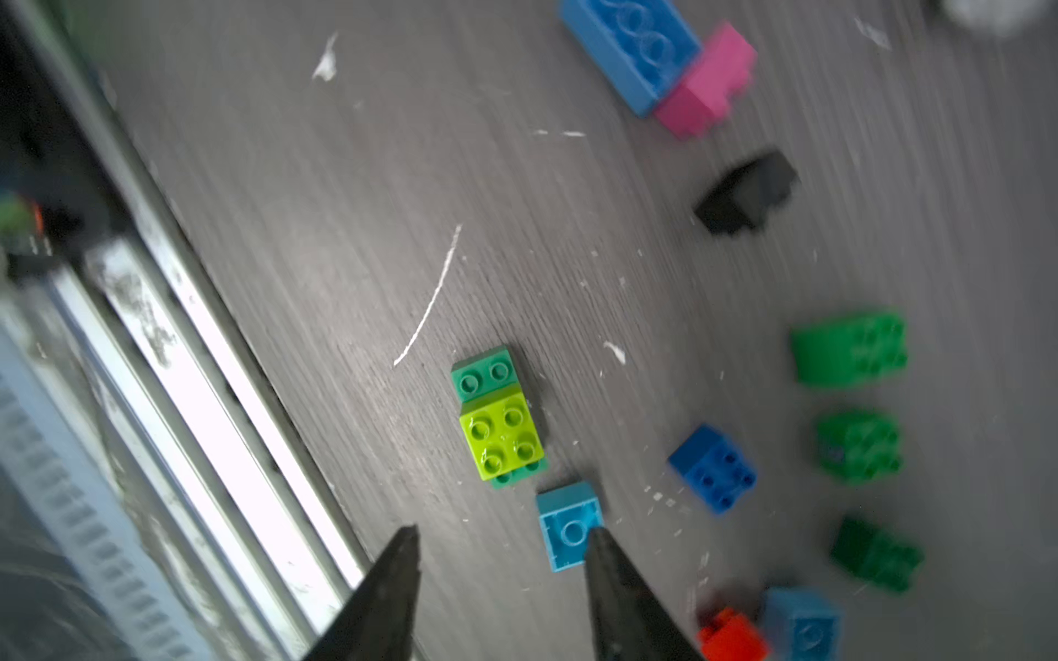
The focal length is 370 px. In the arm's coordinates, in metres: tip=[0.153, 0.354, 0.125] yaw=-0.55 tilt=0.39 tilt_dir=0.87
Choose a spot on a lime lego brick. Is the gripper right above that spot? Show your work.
Lime lego brick: at (497, 425)
Spot straight below the gripper: (502, 437)
Gap right in the image ≈ -0.002 m
Gap up in the image ≈ 0.005 m
Image right, in the arm's axes = (cos(yaw), sin(yaw)) = (cos(-0.55), sin(-0.55)) = (0.853, -0.523)
Image up, in the arm's axes = (-sin(yaw), cos(yaw)) = (0.523, 0.853)
Move = gap right × image right + gap up × image up = -0.002 × (0.853, -0.523) + 0.005 × (0.523, 0.853) = (0.001, 0.005) m
New position = tip + move = (0.153, 0.354) + (0.001, 0.005) = (0.154, 0.359) m
Length of the move = √(0.001² + 0.005²) = 0.005 m
Lined up (within 0.02 m)? 0.005 < 0.02, so yes
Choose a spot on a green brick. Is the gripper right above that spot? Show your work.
Green brick: at (846, 352)
Spot straight below the gripper: (502, 437)
Gap right in the image ≈ 0.188 m
Gap up in the image ≈ 0.034 m
Image right, in the arm's axes = (cos(yaw), sin(yaw)) = (cos(-0.55), sin(-0.55)) = (0.853, -0.523)
Image up, in the arm's axes = (-sin(yaw), cos(yaw)) = (0.523, 0.853)
Move = gap right × image right + gap up × image up = 0.188 × (0.853, -0.523) + 0.034 × (0.523, 0.853) = (0.178, -0.069) m
New position = tip + move = (0.153, 0.354) + (0.178, -0.069) = (0.331, 0.285) m
Length of the move = √(0.178² + (-0.069)²) = 0.191 m
Lined up (within 0.02 m)? 0.191 ≥ 0.02, so no
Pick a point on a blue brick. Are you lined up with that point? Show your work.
Blue brick: at (707, 460)
Spot straight below the gripper: (502, 437)
Gap right in the image ≈ 0.113 m
Gap up in the image ≈ -0.021 m
Image right, in the arm's axes = (cos(yaw), sin(yaw)) = (cos(-0.55), sin(-0.55)) = (0.853, -0.523)
Image up, in the arm's axes = (-sin(yaw), cos(yaw)) = (0.523, 0.853)
Move = gap right × image right + gap up × image up = 0.113 × (0.853, -0.523) + (-0.021) × (0.523, 0.853) = (0.085, -0.077) m
New position = tip + move = (0.153, 0.354) + (0.085, -0.077) = (0.238, 0.277) m
Length of the move = √(0.085² + (-0.077)²) = 0.115 m
Lined up (within 0.02 m)? 0.115 ≥ 0.02, so no
